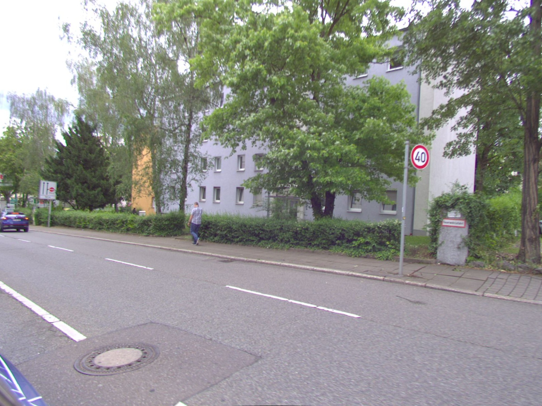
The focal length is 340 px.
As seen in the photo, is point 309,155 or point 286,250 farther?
point 286,250

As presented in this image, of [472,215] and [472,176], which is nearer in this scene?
[472,215]

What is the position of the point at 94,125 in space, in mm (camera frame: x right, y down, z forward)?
(-17607, -7474, 33860)

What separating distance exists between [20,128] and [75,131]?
12.5 meters

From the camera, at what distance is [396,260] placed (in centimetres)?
986

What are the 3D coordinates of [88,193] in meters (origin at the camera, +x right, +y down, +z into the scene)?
(-16.54, -0.84, 30.91)

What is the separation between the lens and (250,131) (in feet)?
39.9

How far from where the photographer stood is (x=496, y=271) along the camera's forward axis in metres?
8.11

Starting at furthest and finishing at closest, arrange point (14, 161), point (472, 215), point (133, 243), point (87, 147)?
point (14, 161)
point (87, 147)
point (133, 243)
point (472, 215)

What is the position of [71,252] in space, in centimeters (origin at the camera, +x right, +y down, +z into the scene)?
(-715, 174, 1221)

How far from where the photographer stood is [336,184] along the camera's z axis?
11.7 metres

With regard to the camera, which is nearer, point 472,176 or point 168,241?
point 168,241

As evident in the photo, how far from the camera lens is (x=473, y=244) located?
8933mm

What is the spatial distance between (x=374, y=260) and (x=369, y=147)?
4.60 metres

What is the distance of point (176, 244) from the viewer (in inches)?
596

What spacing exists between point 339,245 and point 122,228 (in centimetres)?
1547

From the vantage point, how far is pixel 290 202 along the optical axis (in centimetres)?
2062

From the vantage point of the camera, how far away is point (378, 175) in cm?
1442

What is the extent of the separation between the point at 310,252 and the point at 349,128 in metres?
4.90

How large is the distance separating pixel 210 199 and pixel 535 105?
25.5 metres

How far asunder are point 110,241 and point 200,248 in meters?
6.56

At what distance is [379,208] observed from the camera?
20.1 meters

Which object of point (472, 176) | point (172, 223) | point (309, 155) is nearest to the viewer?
point (309, 155)
